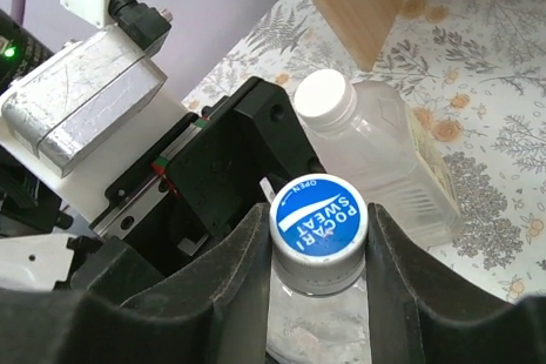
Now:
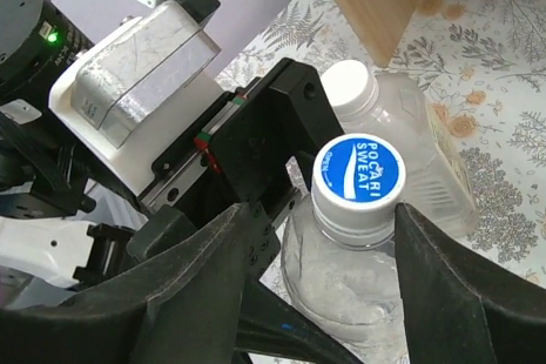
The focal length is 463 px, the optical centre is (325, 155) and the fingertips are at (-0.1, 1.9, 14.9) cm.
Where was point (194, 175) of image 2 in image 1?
[151, 201]
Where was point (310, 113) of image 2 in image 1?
[278, 136]
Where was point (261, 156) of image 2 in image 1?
[228, 179]
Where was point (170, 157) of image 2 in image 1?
[126, 183]
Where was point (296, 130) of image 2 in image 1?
[264, 153]
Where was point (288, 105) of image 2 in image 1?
[253, 128]
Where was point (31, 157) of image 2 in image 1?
out of view
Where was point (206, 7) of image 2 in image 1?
[154, 30]
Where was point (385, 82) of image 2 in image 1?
[364, 91]
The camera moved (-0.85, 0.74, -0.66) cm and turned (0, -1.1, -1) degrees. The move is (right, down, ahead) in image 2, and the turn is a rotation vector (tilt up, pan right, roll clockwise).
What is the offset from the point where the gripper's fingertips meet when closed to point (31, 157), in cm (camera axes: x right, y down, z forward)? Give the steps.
Same point in image 1: out of view, so can't triangulate
Depth ~ 22.9 cm
Right of the camera ~ -14.8 cm
Down from the camera ~ 0.1 cm
Offset = (right, down, depth) - fingertips = (-14.8, 0.1, 22.9) - (-0.1, 1.9, 14.9) = (-14.7, -1.8, 8.0) cm
Would closing now pinch that exact spot? no
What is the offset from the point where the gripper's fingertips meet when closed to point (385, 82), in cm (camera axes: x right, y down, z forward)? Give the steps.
Same point in image 1: (364, 91)
Lens distortion: small
Corrected for the turn = (364, 91) rotated by (0, 1.1, 1) degrees = (374, 92)
Disparity in x = 374 - 385 = -11 px
Pixels from centre = 374 - 325 = 49 px
Depth = (focal length * move right - pixels from centre * move ahead) / disparity = (463 * (-0.85) - 49 * (-0.66)) / (-11) = (-393.55 - (-32.34)) / (-11) = -361.21 / (-11) = 32.8 cm
Right of the camera = (x - centre x) * depth / focal length = (385 - 325) * 32.8 / 463 = 4.3 cm
Down from the camera = (y - centre y) * depth / focal length = (82 - 155) * 32.8 / 463 = -5.2 cm
Offset = (right, down, depth) - fingertips = (4.3, -5.2, 32.8) - (-0.1, 1.9, 14.9) = (4.4, -7.1, 17.9) cm
Would closing now pinch that exact spot? no
